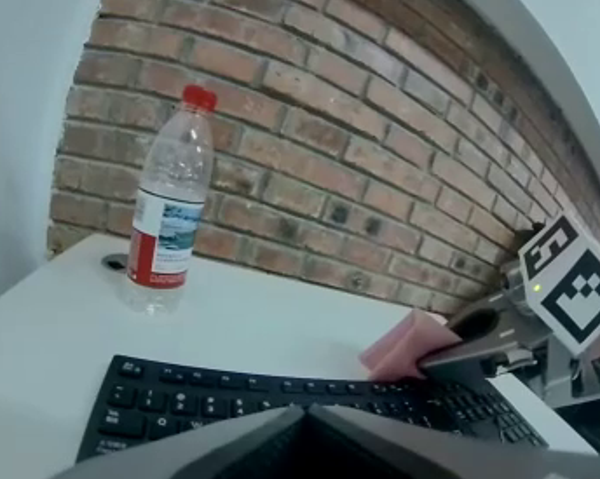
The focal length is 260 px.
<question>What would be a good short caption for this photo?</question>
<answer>Robot gripper at a desk</answer>
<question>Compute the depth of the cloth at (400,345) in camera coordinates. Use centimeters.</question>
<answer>about 23.2 cm</answer>
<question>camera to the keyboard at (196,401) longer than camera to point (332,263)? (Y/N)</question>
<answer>N</answer>
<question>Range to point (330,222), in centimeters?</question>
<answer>about 49.9 cm</answer>
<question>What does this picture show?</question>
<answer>It shows a white desk against a brick wall, holding a red-capped bottle, a black keyboard and something soft and pink, with grippers reaching in from the right and the bottom.</answer>
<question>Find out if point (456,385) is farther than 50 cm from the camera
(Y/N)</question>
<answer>N</answer>
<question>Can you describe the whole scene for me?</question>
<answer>A clear plastic bottle with a red cap stands on a white desk in front of a brick wall, with a black keyboard closer to the camera. On the right, a gripper with a black-and-white marker cube attached is at a piece of soft pink material by the keyboard. The jaws of another gripper poke in at the bottom edge.</answer>
